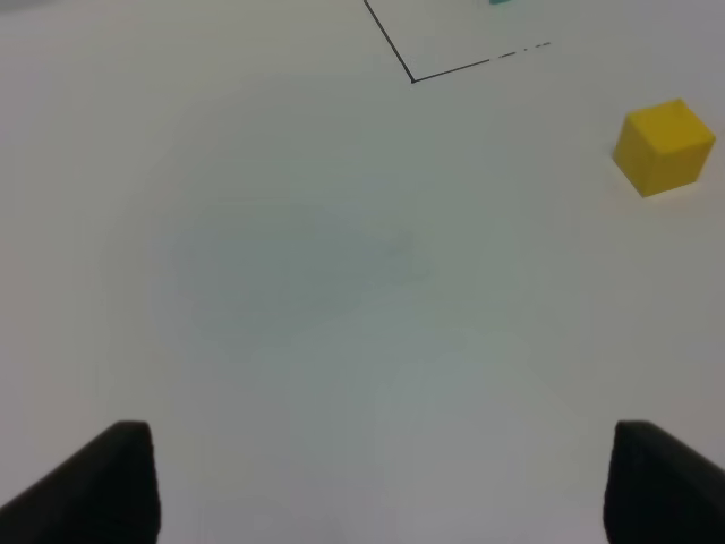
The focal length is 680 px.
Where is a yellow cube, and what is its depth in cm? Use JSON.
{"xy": [665, 144], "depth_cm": 41.5}
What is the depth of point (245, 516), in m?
0.323
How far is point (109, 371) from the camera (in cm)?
37.2
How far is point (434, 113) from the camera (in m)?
0.484
